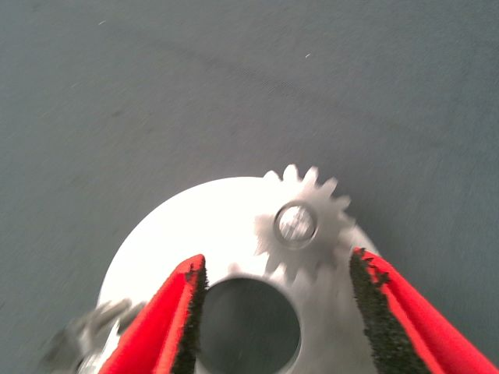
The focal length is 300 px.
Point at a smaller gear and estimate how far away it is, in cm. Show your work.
Pixel: (299, 227)
Edge pixels: (259, 216), (340, 232)
Apparent span = sqrt((340 - 259)^2 + (232 - 216)^2) = 83 px
True span: about 3.5 cm
Depth = focal length * true span / apparent span = 300 * 3.5 / 83 = 12.7 cm
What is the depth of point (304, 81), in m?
0.148
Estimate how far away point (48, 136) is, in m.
0.153
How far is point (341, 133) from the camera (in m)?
0.145
